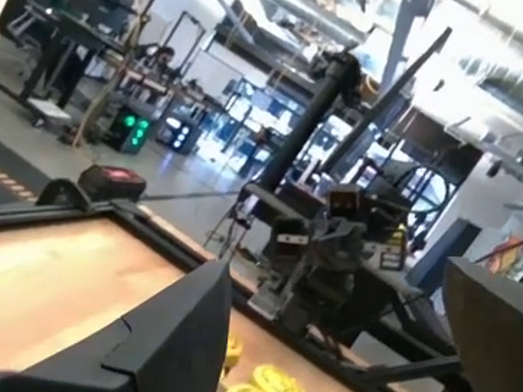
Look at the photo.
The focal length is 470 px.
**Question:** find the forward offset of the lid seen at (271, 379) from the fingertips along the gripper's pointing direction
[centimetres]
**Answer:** 20.0 centimetres

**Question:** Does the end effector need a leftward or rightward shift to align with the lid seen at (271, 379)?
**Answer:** left

